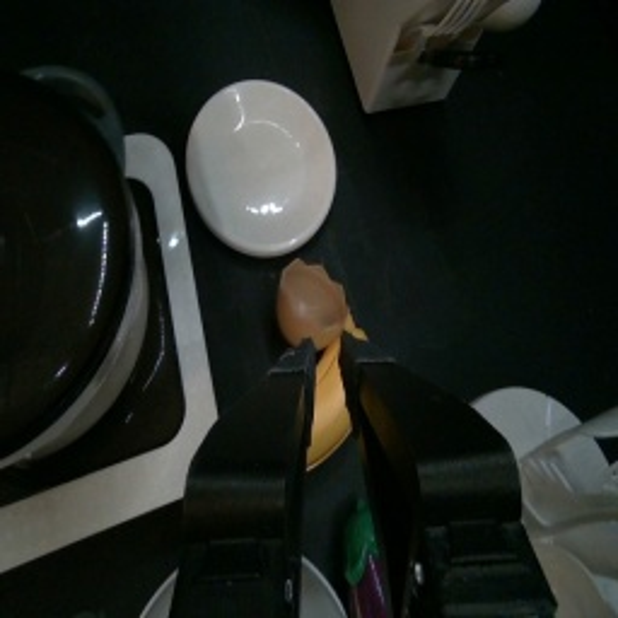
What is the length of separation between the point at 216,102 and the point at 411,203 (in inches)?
5.85

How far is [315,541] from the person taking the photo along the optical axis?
0.688ft

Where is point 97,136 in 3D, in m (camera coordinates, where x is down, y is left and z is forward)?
(-0.050, 0.081, 0.145)

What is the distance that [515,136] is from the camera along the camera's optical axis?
1.051 feet

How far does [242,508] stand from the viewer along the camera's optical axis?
0.070 m

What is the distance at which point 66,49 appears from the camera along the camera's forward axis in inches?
10.27

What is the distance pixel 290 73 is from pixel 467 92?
0.154 metres

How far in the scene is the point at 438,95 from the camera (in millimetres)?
302

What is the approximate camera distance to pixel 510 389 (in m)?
0.251

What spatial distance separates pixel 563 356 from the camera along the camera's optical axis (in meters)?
0.270

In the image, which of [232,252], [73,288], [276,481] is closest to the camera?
[276,481]

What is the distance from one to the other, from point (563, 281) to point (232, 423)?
29.5 centimetres

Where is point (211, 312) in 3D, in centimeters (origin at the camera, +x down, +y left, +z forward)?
(0.1, 5.9, 23.2)

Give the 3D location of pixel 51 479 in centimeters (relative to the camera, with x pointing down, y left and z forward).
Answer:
(5.7, 11.6, 16.9)

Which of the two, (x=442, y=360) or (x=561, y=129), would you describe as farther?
(x=561, y=129)

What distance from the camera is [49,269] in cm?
12.8

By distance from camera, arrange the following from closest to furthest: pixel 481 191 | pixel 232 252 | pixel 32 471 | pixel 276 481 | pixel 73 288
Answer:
pixel 276 481 < pixel 73 288 < pixel 32 471 < pixel 232 252 < pixel 481 191

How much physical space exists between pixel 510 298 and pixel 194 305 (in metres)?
0.222

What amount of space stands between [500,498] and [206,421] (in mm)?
147

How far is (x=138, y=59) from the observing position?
269 millimetres

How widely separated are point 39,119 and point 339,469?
0.189 metres

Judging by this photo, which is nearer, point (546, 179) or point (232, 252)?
point (232, 252)

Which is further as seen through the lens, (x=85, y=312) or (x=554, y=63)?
(x=554, y=63)
